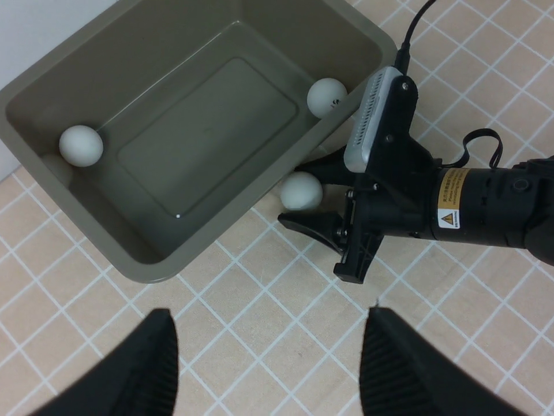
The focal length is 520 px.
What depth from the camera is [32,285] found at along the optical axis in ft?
1.511

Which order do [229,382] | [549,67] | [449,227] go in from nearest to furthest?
[449,227], [229,382], [549,67]

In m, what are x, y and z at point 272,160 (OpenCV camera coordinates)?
(-0.004, -0.047, 0.510)

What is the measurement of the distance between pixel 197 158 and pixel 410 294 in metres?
0.238

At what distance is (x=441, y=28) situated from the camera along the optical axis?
1.876 feet

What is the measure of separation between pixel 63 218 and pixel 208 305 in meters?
0.161

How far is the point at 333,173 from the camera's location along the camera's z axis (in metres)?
0.440

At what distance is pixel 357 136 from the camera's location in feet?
1.183

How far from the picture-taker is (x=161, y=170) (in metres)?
0.505

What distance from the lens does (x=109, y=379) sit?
83 millimetres

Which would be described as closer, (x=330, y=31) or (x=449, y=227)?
(x=449, y=227)

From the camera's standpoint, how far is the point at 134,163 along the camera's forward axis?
0.507m

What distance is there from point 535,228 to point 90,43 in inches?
15.21

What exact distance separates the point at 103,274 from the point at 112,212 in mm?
56

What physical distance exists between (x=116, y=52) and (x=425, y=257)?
0.346 m

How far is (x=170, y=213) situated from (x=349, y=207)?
172mm

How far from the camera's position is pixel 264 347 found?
0.453 m

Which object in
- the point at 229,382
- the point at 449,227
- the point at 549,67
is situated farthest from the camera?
the point at 549,67

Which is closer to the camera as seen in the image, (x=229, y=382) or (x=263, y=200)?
(x=229, y=382)

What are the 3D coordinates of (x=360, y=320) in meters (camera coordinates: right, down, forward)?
(0.075, 0.101, 0.467)

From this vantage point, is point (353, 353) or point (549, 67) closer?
point (353, 353)

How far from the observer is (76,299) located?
0.457 metres

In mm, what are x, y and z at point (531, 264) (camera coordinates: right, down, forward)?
(229, 51, 481)
